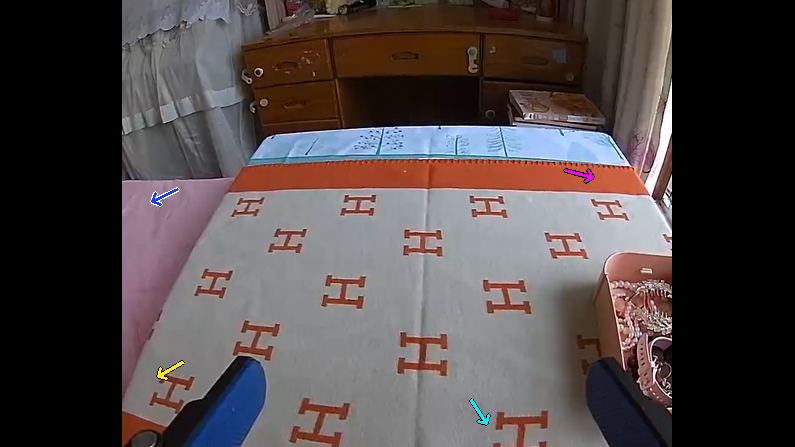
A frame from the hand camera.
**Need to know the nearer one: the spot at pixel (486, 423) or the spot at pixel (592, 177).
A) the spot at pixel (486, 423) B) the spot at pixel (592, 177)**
A

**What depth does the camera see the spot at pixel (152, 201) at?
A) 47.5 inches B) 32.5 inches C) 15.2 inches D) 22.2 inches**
B

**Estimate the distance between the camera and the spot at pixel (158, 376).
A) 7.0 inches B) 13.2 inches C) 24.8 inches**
B

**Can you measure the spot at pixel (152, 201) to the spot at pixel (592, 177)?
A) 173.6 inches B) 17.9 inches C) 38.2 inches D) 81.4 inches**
C

